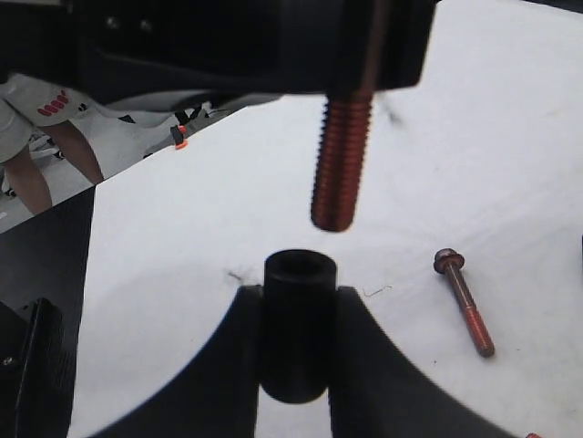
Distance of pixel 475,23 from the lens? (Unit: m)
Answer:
Its depth is about 0.566 m.
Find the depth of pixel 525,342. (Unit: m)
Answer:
That's 0.255 m.
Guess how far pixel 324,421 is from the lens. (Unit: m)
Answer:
Estimated at 0.265 m.
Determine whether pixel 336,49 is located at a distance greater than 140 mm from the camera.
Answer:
No
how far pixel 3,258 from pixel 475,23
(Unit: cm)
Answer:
The distance is about 64.5 cm.
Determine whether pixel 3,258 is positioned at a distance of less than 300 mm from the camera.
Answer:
No
